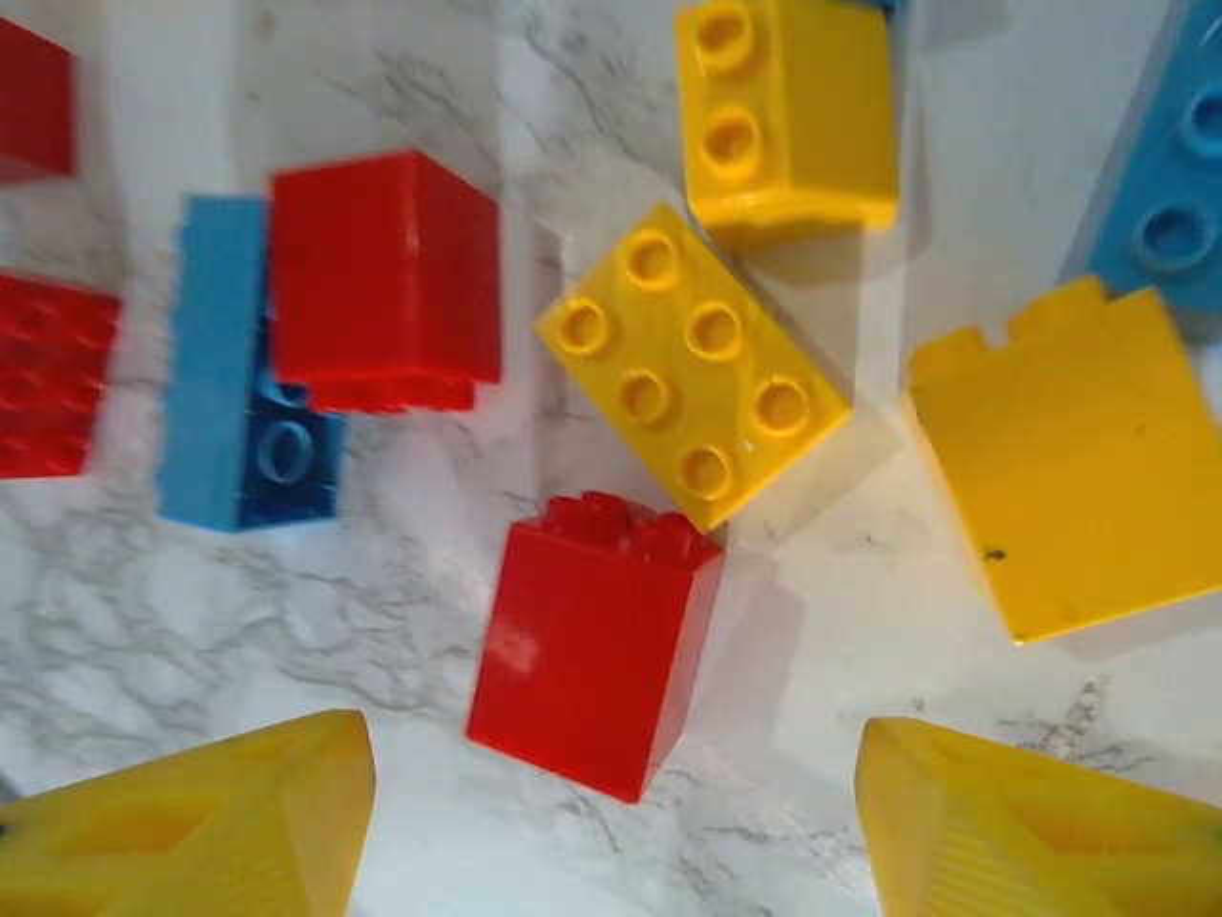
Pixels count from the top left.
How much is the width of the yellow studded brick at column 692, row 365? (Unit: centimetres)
approximately 3.1 cm
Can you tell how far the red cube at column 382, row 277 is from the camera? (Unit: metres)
approximately 0.129 m
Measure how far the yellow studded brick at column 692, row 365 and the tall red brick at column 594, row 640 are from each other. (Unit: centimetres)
approximately 4.7 cm
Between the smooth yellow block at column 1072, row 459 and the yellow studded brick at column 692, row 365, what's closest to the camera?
the smooth yellow block
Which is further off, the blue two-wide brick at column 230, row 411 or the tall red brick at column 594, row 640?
the blue two-wide brick
